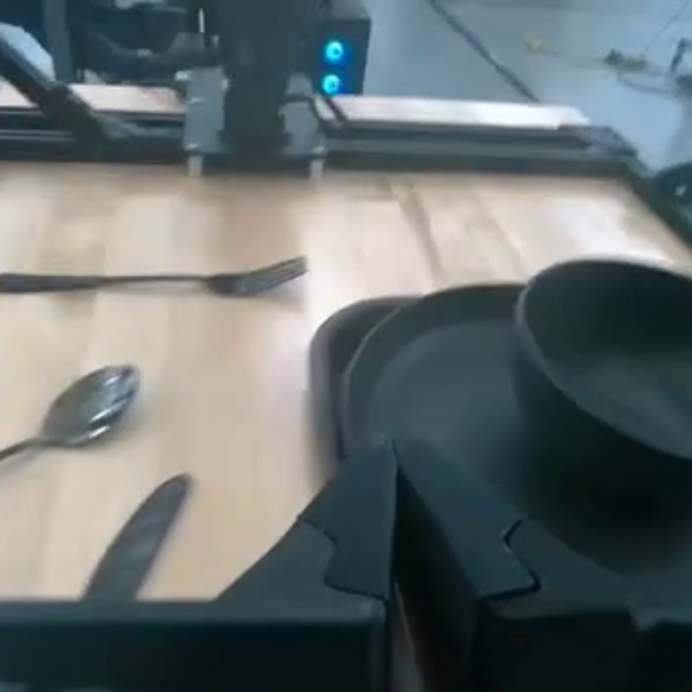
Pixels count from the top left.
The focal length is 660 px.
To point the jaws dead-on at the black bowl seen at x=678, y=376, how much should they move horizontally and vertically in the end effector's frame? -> 17.9 cm to the right; 7.7 cm down
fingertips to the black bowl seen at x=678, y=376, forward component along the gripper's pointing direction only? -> ~23.7 cm
